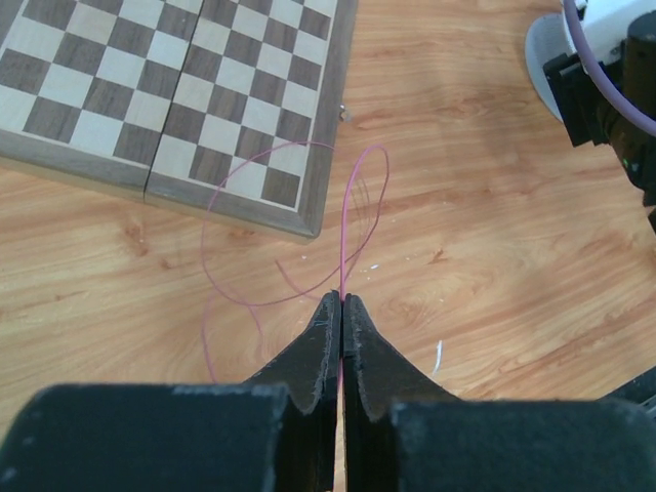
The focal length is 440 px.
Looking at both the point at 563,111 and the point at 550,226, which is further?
the point at 550,226

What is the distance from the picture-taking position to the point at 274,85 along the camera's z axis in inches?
16.00

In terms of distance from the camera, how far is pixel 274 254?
0.391m

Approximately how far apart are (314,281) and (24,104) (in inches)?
10.14

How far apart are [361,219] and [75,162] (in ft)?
0.795

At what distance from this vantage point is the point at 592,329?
501mm

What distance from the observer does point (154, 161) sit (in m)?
0.350

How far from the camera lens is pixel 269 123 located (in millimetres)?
395

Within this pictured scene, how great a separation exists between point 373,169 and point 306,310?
161 millimetres

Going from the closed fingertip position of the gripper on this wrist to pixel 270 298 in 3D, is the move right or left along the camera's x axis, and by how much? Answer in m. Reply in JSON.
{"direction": "left", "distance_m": 0.054}

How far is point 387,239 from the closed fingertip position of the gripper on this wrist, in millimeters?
292

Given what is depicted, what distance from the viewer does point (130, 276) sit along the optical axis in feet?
1.138

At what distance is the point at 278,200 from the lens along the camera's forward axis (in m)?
0.379

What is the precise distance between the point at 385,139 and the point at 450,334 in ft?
0.692

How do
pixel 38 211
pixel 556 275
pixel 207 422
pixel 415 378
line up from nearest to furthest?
pixel 207 422
pixel 415 378
pixel 38 211
pixel 556 275

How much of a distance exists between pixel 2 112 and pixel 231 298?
0.692 ft

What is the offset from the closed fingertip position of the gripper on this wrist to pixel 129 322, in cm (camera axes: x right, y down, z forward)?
(-15.4, 3.9, 18.9)

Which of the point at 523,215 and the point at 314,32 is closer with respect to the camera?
the point at 314,32

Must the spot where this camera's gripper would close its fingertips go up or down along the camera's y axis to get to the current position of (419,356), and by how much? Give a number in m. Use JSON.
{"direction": "down", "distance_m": 0.085}

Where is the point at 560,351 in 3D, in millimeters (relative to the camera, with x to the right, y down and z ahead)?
(256, 116, 475)

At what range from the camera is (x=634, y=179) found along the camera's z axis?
0.323 metres

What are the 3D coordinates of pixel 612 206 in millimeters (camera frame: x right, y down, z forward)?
(377, -52, 569)

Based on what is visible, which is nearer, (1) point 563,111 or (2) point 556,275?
(1) point 563,111

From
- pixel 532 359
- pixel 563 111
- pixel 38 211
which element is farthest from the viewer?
pixel 532 359

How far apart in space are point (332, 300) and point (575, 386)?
0.453 metres

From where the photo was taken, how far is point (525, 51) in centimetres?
58.7

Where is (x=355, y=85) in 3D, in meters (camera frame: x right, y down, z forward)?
(0.029, -0.170, 0.471)
